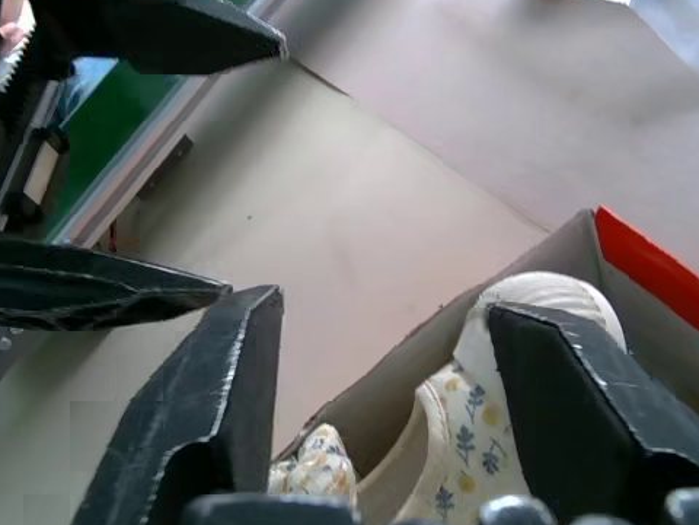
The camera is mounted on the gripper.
how much further is point x=405, y=279 than point x=245, y=54 from the cam
Use cm.
Around 11.8 centimeters
For my depth test, please say which of point x=340, y=54 and point x=302, y=219 is the farther object.
Point x=340, y=54
Which has the larger distance to the camera, point x=64, y=359 or point x=573, y=72?
Point x=64, y=359
Please report the distance between the lens and point x=306, y=441. Use cm.
Around 19.6 centimeters
How far is point x=245, y=54 away from point x=340, y=54, in cm?
Around 25.3 centimeters
Between point x=405, y=279 and point x=306, y=441, what's the distance, in cm?
Around 11.9 centimeters
What's the as-the-crow-flies distance from point x=302, y=219 to point x=64, y=359, in cm?
Around 18.2 centimeters
